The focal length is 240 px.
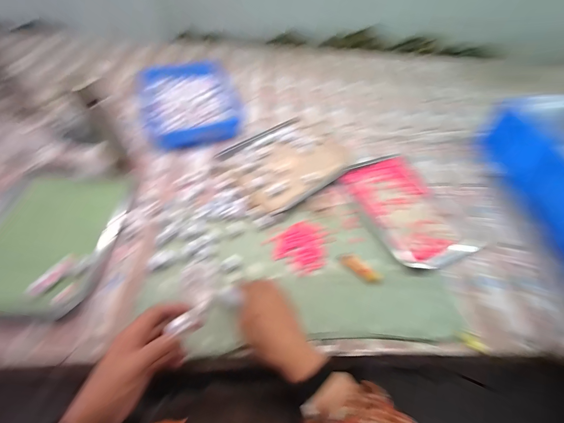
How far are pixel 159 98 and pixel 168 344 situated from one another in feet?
2.425

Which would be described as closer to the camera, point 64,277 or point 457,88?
point 64,277

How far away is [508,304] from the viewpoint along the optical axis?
0.474m

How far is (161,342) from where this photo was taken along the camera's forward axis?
308 millimetres

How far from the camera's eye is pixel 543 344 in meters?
0.424

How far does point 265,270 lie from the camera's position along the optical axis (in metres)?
0.484

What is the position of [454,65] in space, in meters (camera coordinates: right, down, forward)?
(0.879, -0.740, 1.239)

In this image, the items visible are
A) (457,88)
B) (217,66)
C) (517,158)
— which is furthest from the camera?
(457,88)

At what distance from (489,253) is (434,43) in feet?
6.836

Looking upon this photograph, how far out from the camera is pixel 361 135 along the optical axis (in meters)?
0.753

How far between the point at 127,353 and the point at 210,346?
14.4 centimetres

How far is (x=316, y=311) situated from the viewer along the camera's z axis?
44.0cm

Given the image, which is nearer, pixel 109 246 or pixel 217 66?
pixel 109 246

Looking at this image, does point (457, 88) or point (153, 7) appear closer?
point (457, 88)

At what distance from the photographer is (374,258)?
0.509m

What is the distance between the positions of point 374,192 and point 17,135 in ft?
3.203

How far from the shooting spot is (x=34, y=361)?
1.257 ft

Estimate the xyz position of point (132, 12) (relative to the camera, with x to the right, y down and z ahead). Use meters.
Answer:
(-0.807, -1.077, 1.318)

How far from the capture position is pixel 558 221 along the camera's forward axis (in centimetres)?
54.1

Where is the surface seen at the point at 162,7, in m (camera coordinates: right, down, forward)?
(-0.705, -1.202, 1.439)

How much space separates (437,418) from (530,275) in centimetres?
80.1

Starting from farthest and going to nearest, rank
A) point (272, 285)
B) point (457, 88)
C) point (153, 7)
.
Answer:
1. point (153, 7)
2. point (457, 88)
3. point (272, 285)

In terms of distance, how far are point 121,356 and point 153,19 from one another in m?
1.829
